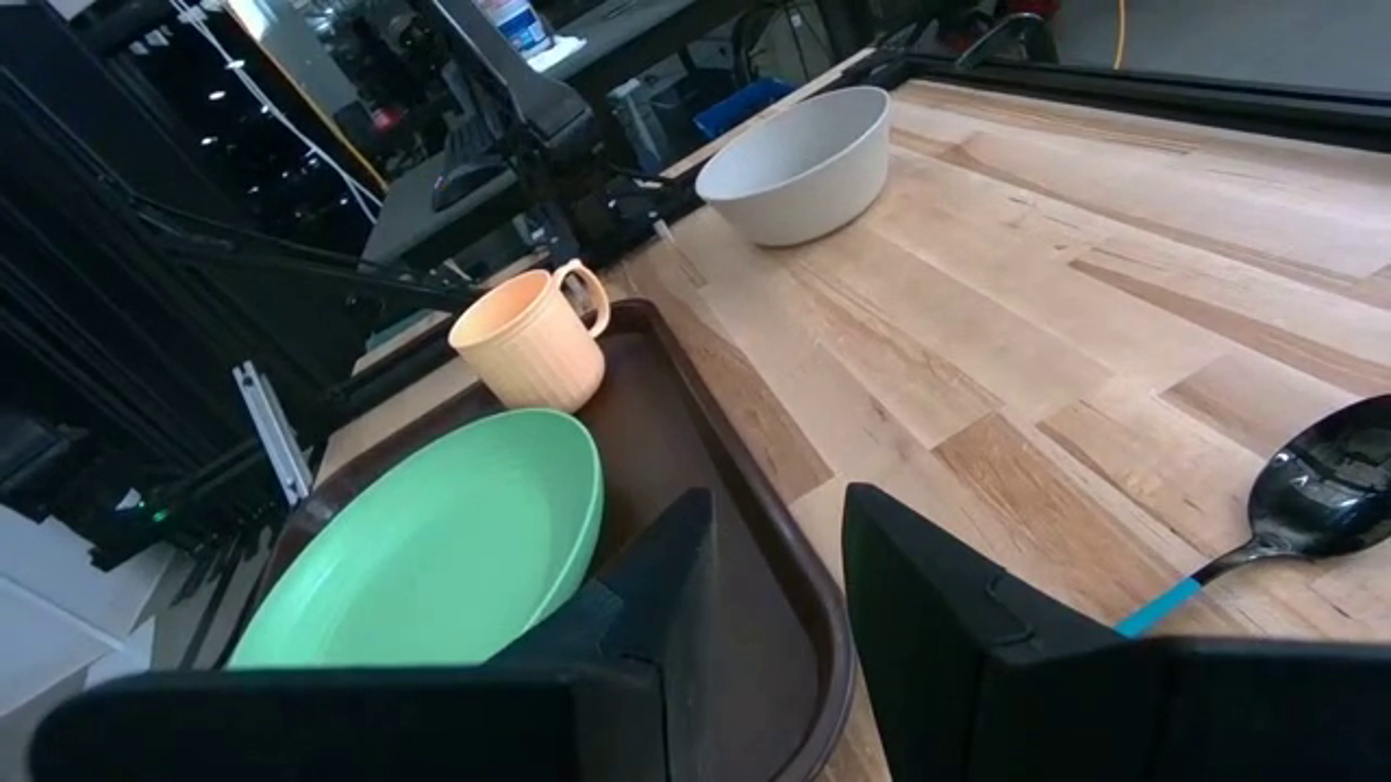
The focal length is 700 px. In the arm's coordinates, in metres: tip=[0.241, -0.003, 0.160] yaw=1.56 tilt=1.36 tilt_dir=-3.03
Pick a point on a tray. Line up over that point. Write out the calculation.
Tray: at (740, 470)
Spot straight below the gripper: below the image
Offset right in the image ≈ -0.075 m
Offset up in the image ≈ 0.205 m
Image right, in the arm's axes = (cos(yaw), sin(yaw)) = (cos(1.56), sin(1.56)) = (0.011, 1.000)
Image up, in the arm's axes = (-sin(yaw), cos(yaw)) = (-1.000, 0.011)
Move = offset right · image right + offset up · image up = -0.075 · (0.011, 1.000) + 0.205 · (-1.000, 0.011) = (-0.206, -0.073) m
Goal = tip + move = (0.241, -0.003) + (-0.206, -0.073) = (0.035, -0.076) m
Distance to move = √((-0.206)² + (-0.073)²) = 0.219 m
Lined up to begin with (within 0.02 m)? 0.219 ≥ 0.02, so no
